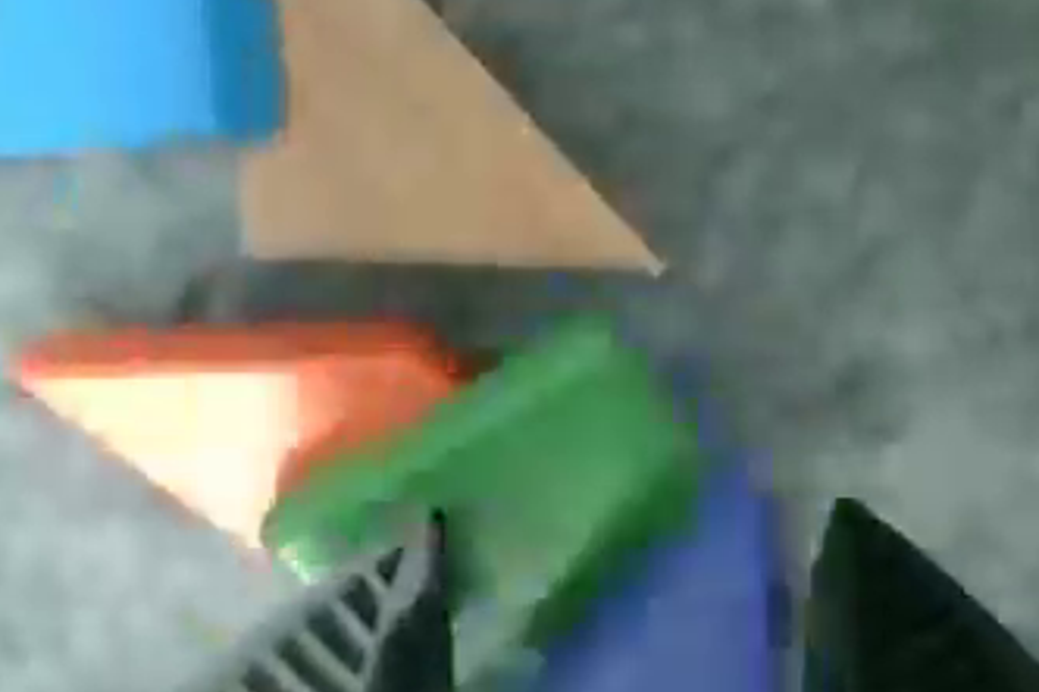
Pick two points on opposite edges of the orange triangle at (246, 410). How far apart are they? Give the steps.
Real size ≈ 2.0 cm
Edge pixels: (244, 327), (250, 546)
Size in pixels = √((250 − 244)² + (546 − 327)²) = 219 px
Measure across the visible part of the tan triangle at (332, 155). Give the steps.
Real size ≈ 2.4 cm
Edge pixels: (243, 237), (459, 41)
Size in pixels = √((459 − 243)² + (237 − 41)²) = 292 px
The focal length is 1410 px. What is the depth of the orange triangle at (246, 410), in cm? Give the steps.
Depth = focal length × real size / size in pixels = 1410 × 2.0 / 219 = 12.9 cm
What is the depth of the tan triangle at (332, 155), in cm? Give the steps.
Depth = focal length × real size / size in pixels = 1410 × 2.4 / 292 = 11.6 cm
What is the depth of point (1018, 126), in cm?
12.5
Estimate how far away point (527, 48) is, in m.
0.121
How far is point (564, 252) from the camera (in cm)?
11.6
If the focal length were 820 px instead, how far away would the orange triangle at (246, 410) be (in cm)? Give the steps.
Depth = focal length × real size / size in pixels = 820 × 2.0 / 219 = 7.5 cm
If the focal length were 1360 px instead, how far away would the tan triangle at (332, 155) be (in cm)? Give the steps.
Depth = focal length × real size / size in pixels = 1360 × 2.4 / 292 = 11.2 cm
